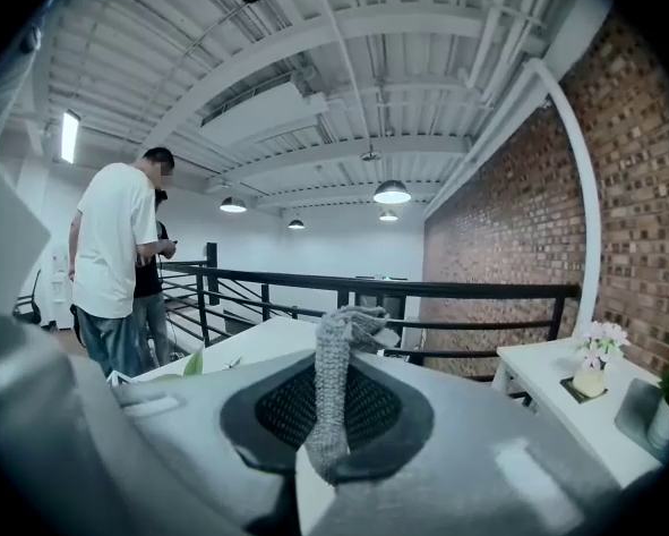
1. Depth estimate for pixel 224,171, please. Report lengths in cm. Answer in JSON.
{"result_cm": 321.0}
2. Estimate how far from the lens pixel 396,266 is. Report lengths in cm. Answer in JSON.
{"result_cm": 600.8}
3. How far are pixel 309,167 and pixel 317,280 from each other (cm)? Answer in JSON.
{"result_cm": 333.7}
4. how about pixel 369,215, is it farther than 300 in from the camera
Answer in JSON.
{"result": false}
